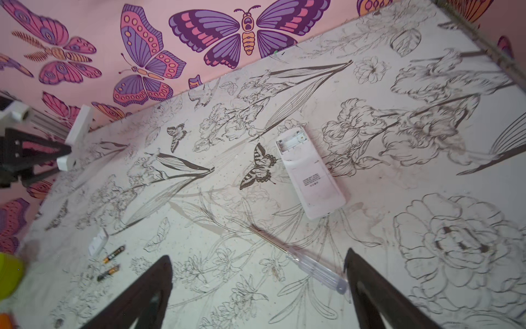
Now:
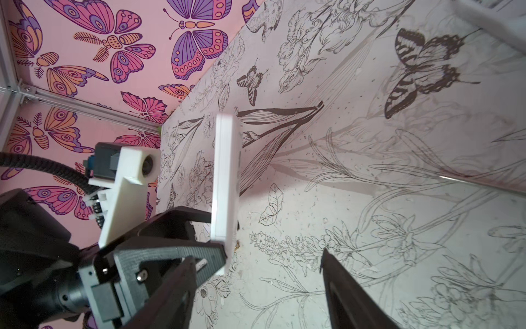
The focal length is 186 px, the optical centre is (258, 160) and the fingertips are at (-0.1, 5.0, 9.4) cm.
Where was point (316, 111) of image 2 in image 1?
[209, 172]
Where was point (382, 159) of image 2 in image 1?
[231, 213]
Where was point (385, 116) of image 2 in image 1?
[239, 188]
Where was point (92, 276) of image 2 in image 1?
out of view
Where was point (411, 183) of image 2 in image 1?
[239, 230]
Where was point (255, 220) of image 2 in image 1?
[141, 246]
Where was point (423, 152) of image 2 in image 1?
[248, 213]
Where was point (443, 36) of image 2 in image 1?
[271, 155]
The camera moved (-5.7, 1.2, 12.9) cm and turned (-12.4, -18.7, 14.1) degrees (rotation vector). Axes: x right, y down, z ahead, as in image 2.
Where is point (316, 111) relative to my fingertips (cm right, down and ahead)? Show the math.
Same point in image 1: (209, 172)
Lens distortion: small
Without the rotation = (209, 172) rotated by (12.4, 18.7, -14.1) degrees = (270, 136)
Parallax in x = 270 - 316 = -46 px
Pixels from centre = 270 - 258 = 12 px
Depth = (focal length * move right - pixels from centre * move ahead) / parallax = (186 * (-5.7) - 12 * 12.9) / (-46) = (-1060.2 - 154.8) / (-46) = -1215 / (-46) = 26.4 cm
Right of the camera ≈ 8.3 cm
Down from the camera ≈ -6.5 cm
From the fingertips = (right, down, depth) - fingertips = (8.3, -6.5, 26.4) - (-0.1, 5.0, 9.4) = (8.4, -11.5, 17.0) cm
Would the fingertips close on that exact spot? no
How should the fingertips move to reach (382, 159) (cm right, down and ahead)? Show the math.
Same point in image 1: (231, 213)
Lens distortion: small
Without the rotation = (231, 213) rotated by (12.4, 18.7, -14.1) degrees = (300, 169)
Parallax in x = 300 - 382 = -82 px
Pixels from centre = 300 - 258 = 42 px
Depth = (focal length * move right - pixels from centre * move ahead) / parallax = (186 * (-5.7) - 42 * 12.9) / (-82) = (-1060.2 - 541.8) / (-82) = -1602 / (-82) = 19.5 cm
Right of the camera = (x - centre x) * depth / focal length = (382 - 258) * 19.5 / 186 = 13.0 cm
Down from the camera = (y - centre y) * depth / focal length = (159 - 160) * 19.5 / 186 = -0.1 cm
From the fingertips = (right, down, depth) - fingertips = (13.0, -0.1, 19.5) - (-0.1, 5.0, 9.4) = (13.1, -5.1, 10.1) cm
Would the fingertips close on that exact spot? no
